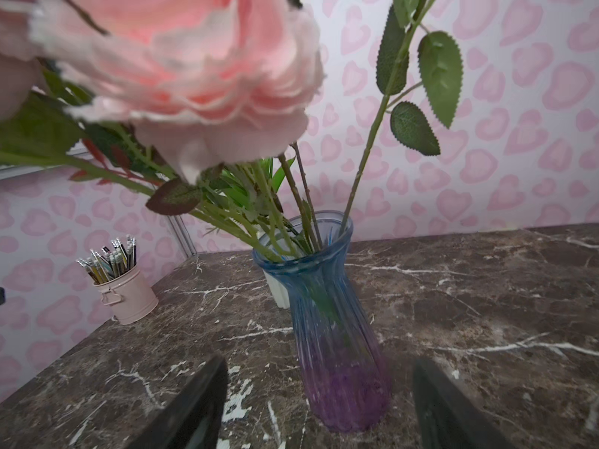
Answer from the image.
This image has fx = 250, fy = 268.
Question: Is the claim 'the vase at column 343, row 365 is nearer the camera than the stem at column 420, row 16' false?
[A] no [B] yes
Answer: B

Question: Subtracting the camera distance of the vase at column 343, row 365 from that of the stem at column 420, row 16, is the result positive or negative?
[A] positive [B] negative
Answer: B

